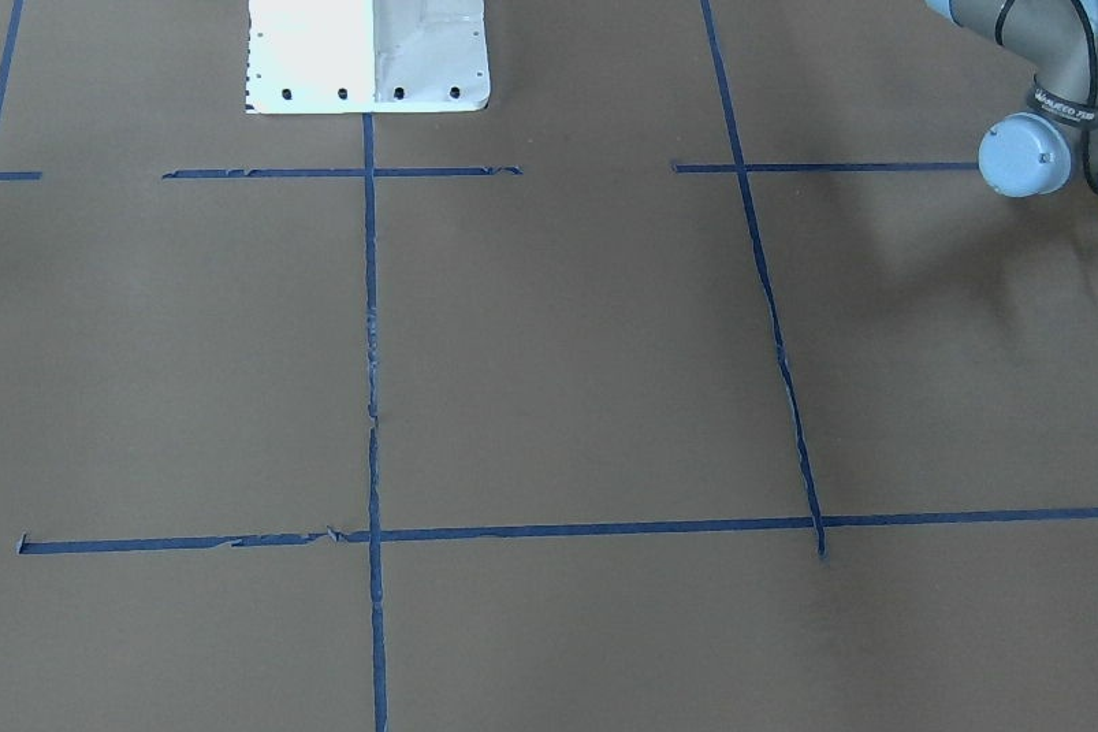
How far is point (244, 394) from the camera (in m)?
0.885
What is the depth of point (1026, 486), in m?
0.883
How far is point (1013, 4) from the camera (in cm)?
83.3
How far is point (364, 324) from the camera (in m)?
0.924
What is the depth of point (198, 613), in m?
0.804
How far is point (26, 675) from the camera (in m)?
0.777
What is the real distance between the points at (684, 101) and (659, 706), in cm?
66.2
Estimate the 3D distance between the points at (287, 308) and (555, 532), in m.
0.339
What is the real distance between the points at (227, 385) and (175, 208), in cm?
21.1
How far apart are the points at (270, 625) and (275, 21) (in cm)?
67.4
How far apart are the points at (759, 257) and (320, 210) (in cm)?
45.5
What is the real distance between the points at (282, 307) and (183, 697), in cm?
37.4
